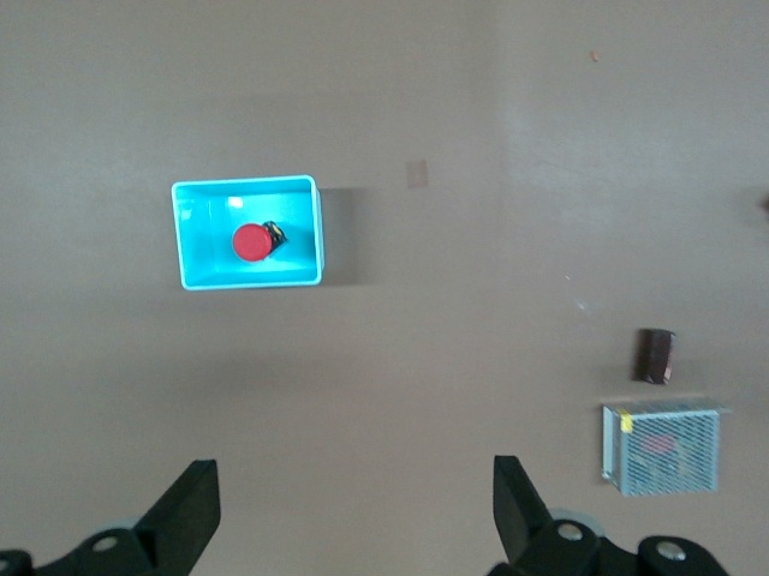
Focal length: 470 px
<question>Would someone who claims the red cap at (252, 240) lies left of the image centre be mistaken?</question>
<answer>No.</answer>
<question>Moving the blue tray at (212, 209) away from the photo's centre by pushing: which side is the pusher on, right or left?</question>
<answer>Right.</answer>
